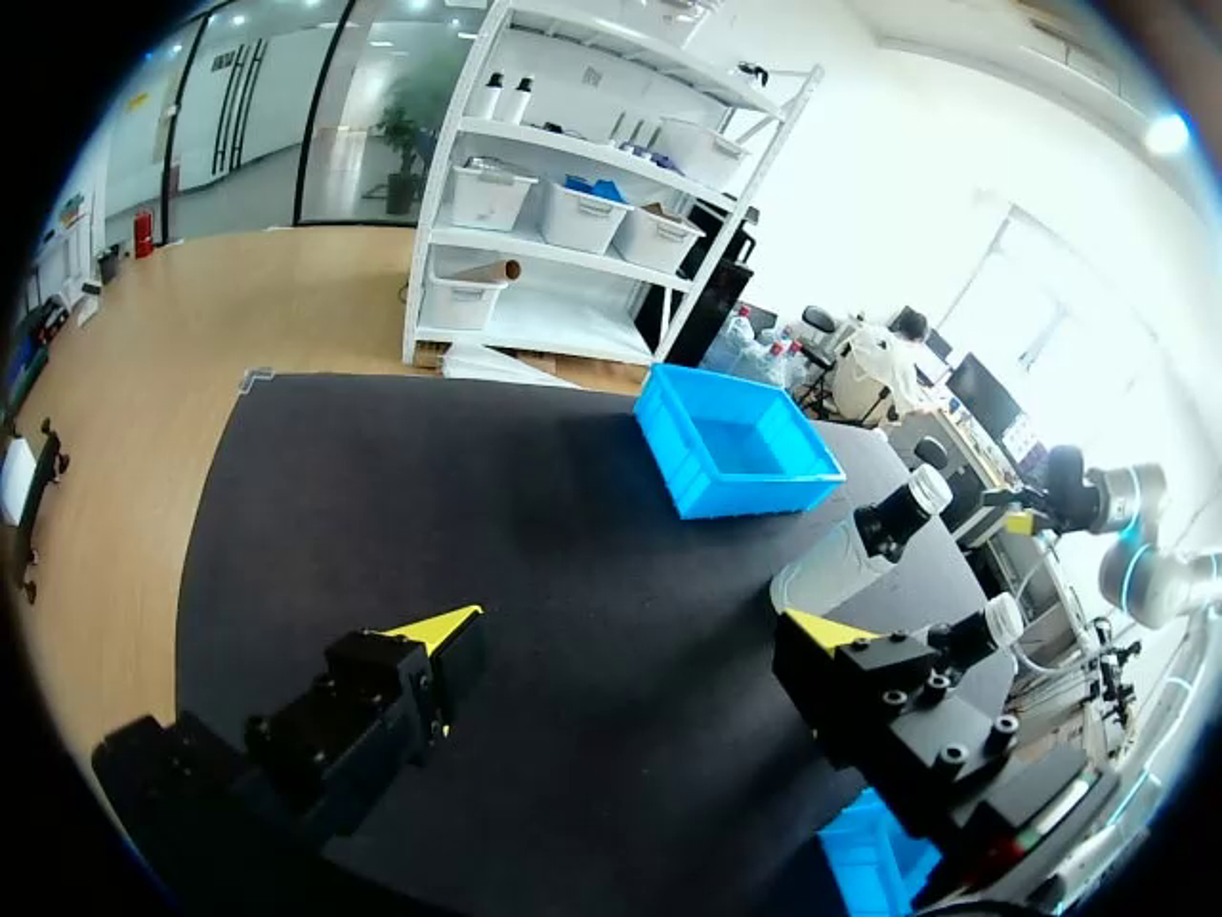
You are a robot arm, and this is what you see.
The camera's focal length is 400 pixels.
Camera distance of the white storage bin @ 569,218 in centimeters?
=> 118.9
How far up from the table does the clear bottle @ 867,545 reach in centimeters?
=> 19.1
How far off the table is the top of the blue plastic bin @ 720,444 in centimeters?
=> 7.3
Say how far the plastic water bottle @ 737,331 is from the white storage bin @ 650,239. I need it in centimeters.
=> 78.9
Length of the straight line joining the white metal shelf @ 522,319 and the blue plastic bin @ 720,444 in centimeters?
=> 137.1
